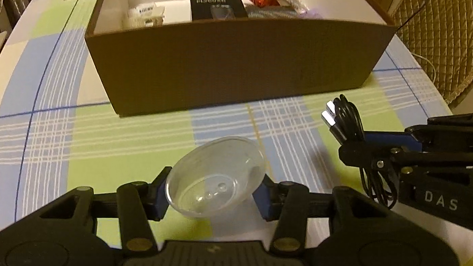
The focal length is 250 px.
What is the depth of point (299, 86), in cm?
29.6
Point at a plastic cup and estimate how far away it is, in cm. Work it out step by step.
Location: (212, 179)
Edges: (198, 147), (232, 207)
Apparent size = √((232 - 198)² + (207 - 147)²) = 69 px
True size ≈ 3.6 cm
Distance from the camera = focal length · true size / apparent size = 250 · 3.6 / 69 = 13.0 cm
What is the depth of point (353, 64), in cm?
27.7
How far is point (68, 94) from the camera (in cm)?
30.0
